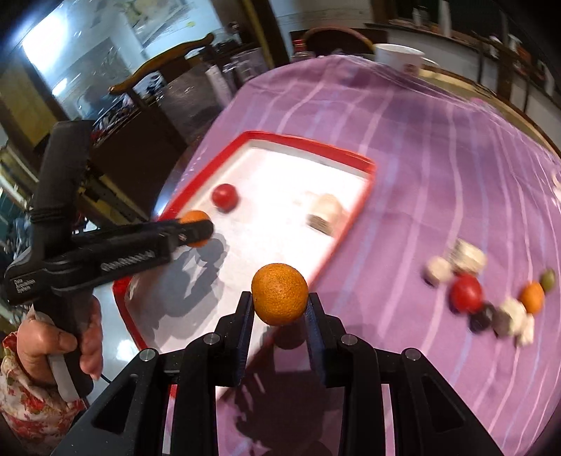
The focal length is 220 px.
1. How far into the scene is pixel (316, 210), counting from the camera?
7.6 inches.
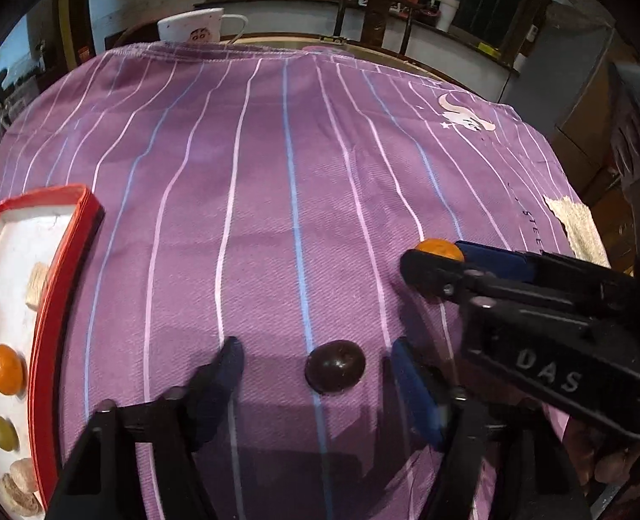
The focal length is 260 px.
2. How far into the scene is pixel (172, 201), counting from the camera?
5.9 inches.
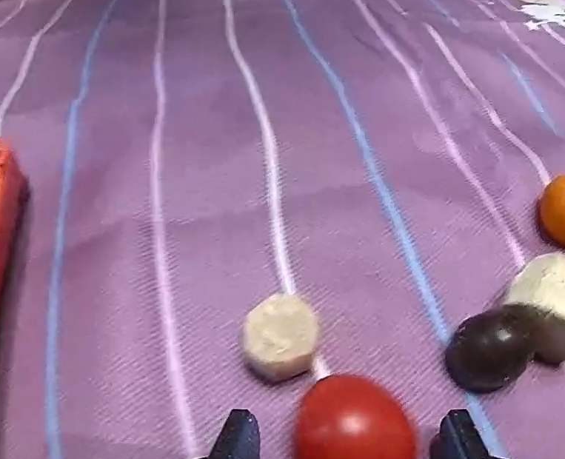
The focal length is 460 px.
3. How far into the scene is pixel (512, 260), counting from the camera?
6.3 inches.
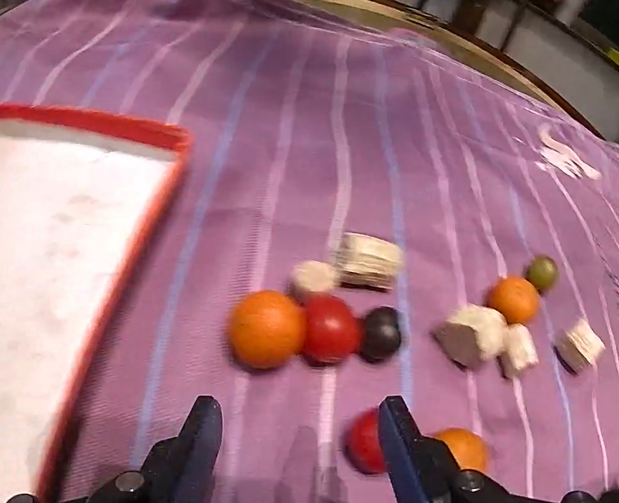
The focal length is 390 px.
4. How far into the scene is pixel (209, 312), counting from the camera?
7.6 inches.
